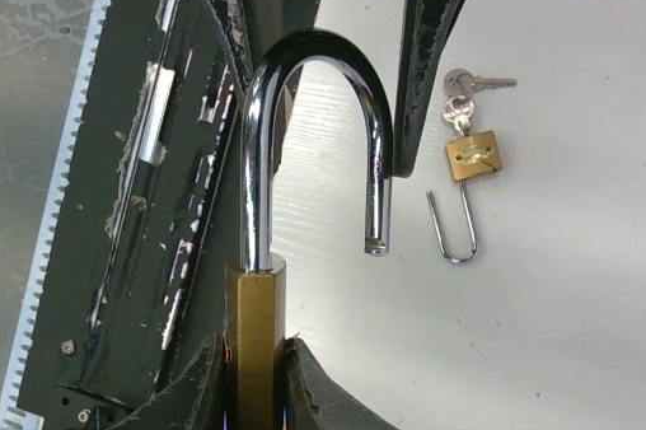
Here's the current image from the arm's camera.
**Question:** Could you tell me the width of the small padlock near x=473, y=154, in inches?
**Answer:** ~1.1 in

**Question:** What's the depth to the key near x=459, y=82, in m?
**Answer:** ~0.323 m

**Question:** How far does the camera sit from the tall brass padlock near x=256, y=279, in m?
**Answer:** ~0.118 m

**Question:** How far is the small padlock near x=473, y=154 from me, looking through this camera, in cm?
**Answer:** ~31.5 cm

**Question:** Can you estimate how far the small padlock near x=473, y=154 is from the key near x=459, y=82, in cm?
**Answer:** ~5.1 cm

